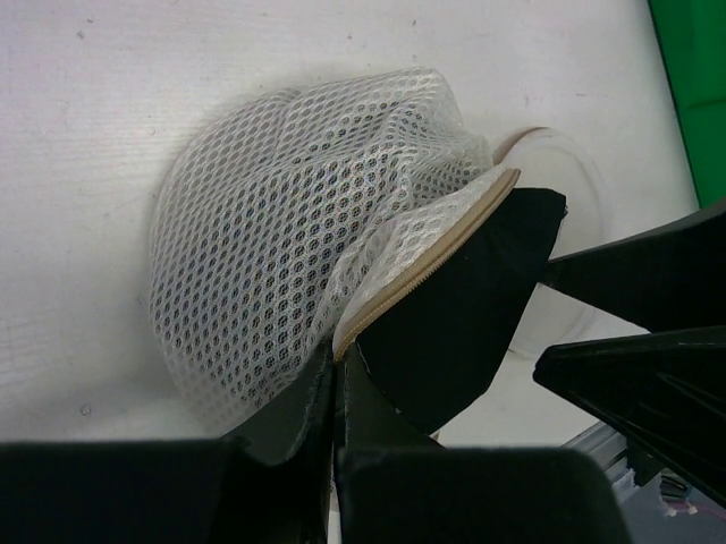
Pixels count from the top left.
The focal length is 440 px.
The point at (32, 380) vs the point at (463, 219): is the first one nearer the camera?
=> No
The point at (362, 424) vs the point at (111, 409): is the first one nearer the camera?
=> Yes
The point at (344, 384) vs the point at (256, 256): is the first one nearer the camera?
=> Yes
Report the depth value at the point at (361, 288).
=> 5.0 inches
How far is the point at (344, 384) to the point at (32, 380)?
=> 5.3 inches
Between the point at (111, 409) and the point at (361, 288), what's the distance?
=> 4.9 inches
Estimate the real-world distance between the point at (362, 424) and the point at (463, 219).
=> 2.9 inches
